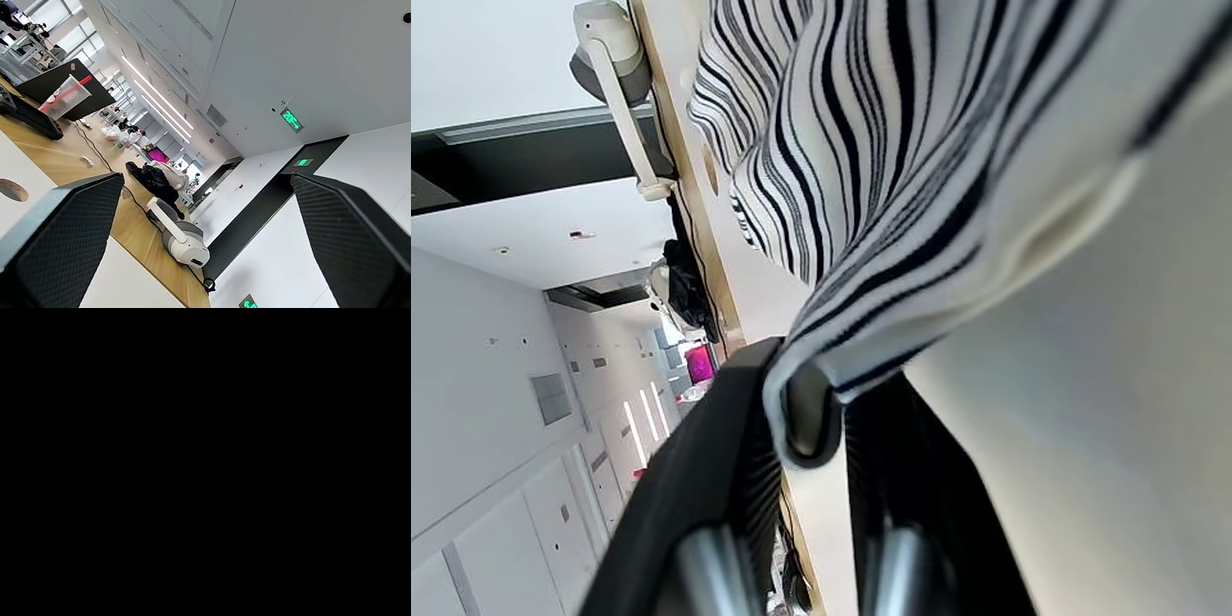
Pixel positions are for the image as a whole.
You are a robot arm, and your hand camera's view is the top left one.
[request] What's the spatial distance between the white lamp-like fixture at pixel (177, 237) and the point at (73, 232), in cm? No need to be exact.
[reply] 58
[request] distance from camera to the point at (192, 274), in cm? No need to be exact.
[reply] 63
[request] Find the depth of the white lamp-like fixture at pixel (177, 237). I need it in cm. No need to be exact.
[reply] 60
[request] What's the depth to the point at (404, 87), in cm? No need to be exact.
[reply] 157
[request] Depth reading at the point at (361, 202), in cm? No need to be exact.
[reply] 6
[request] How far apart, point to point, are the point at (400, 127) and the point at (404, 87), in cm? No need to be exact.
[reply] 35
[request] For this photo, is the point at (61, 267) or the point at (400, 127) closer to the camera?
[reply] point at (61, 267)
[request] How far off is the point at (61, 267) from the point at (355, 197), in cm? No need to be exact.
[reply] 9
